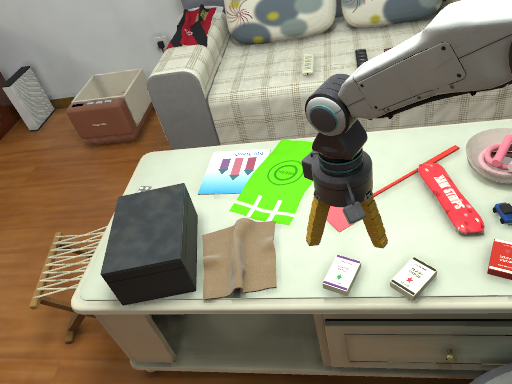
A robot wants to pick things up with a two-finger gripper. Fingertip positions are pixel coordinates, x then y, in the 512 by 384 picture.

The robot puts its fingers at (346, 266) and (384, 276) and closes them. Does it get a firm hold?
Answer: No

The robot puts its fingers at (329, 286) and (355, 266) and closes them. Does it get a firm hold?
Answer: No

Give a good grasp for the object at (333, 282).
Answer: [[326, 271], [359, 282]]

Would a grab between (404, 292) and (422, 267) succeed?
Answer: No

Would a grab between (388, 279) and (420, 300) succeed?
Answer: Yes

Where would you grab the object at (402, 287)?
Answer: [[398, 270], [430, 289]]

